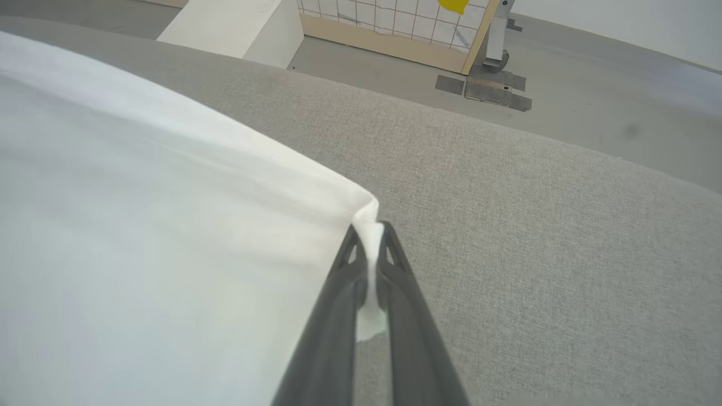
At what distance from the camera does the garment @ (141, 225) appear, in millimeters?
184 millimeters.
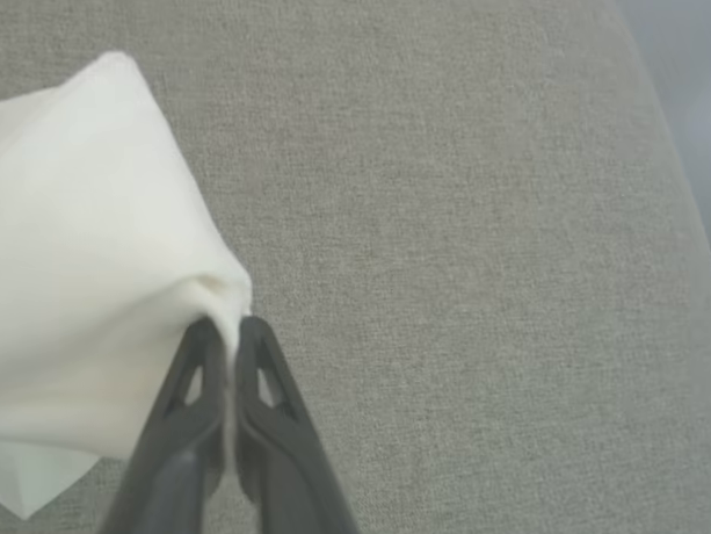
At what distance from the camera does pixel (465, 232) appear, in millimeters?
235 millimeters.
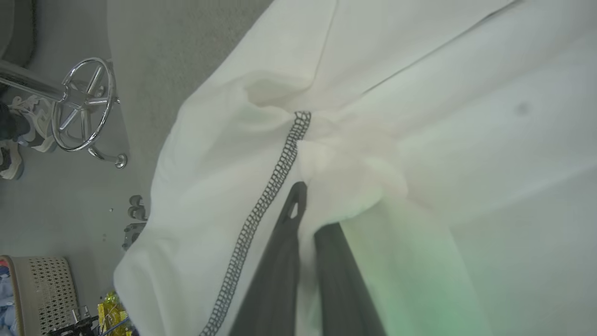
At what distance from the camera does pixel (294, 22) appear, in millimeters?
130 millimeters.
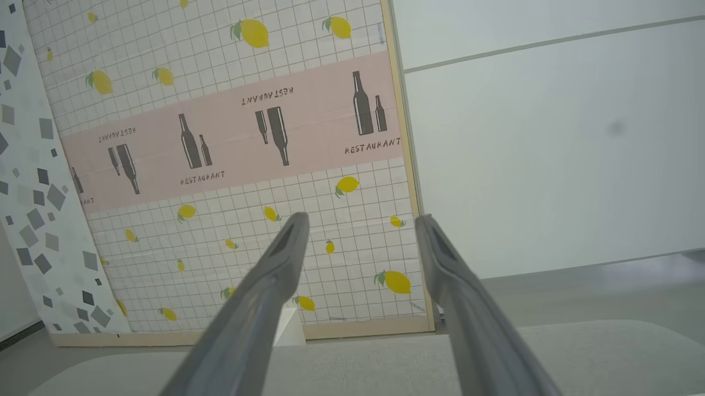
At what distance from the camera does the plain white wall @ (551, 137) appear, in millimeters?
862 millimeters.
